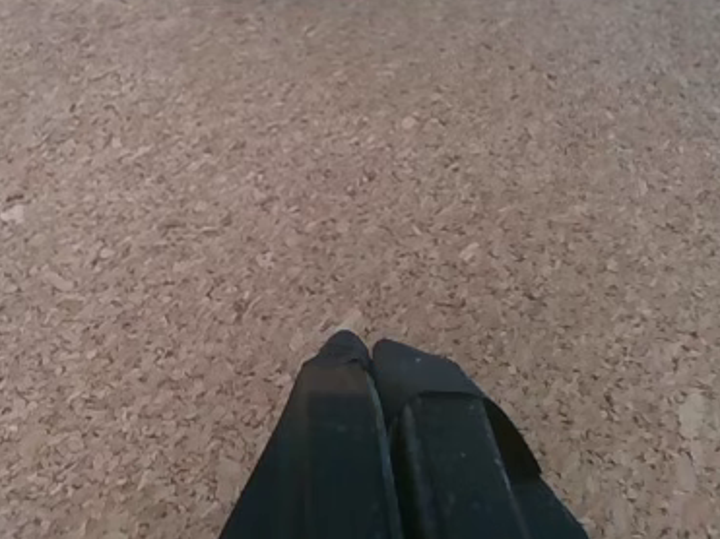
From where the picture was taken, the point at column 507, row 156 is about 14.9 cm away.
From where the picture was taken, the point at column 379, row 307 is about 12.1 cm away.
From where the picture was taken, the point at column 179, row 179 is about 13.8 cm away.
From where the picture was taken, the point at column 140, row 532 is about 9.2 cm away.
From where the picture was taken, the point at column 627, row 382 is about 11.4 cm away.
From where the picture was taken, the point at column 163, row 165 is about 14.0 cm away.
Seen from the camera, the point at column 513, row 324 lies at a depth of 12.0 cm.
